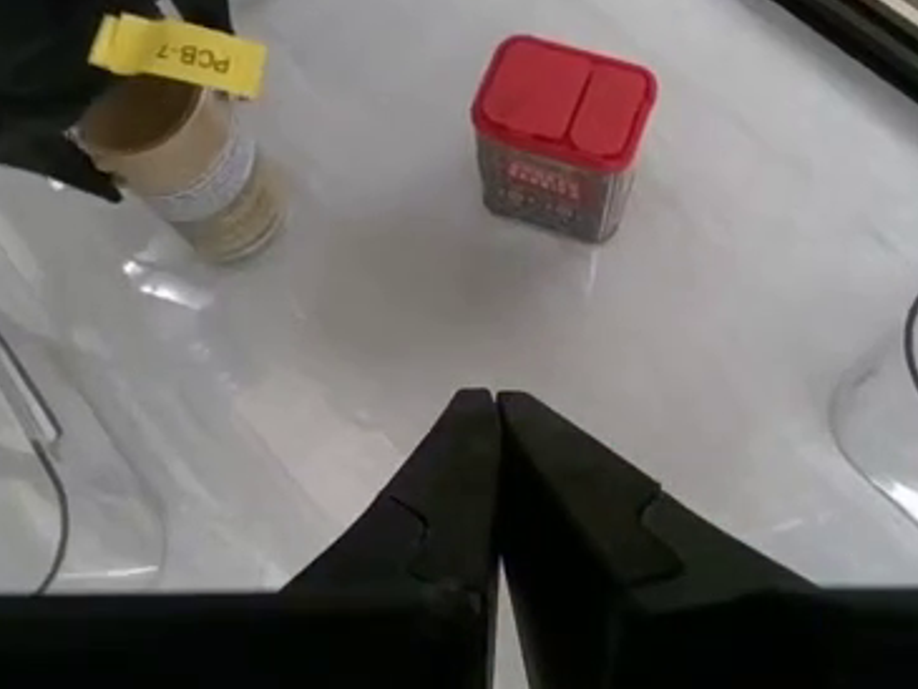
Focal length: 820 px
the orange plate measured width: Not found
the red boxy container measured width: 6.5 cm
